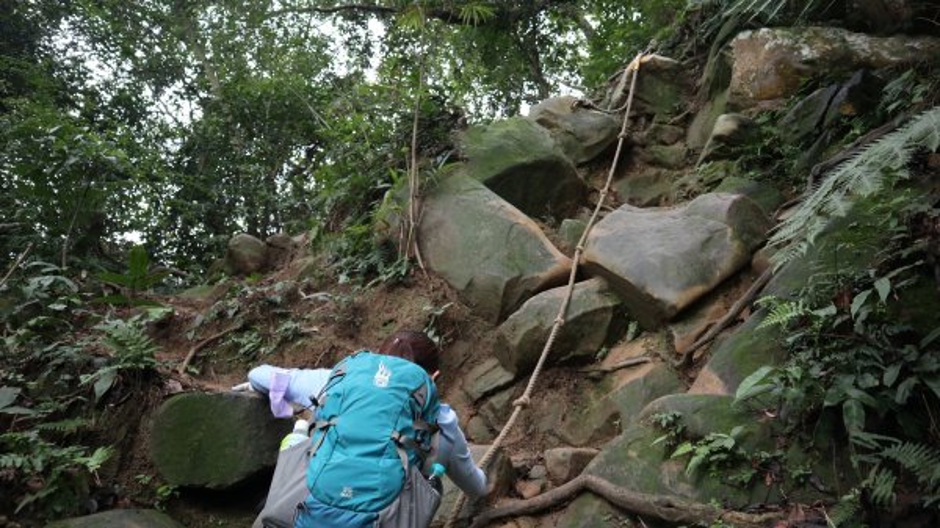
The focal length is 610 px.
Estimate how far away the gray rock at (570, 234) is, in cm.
601.2
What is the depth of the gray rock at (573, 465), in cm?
371.7
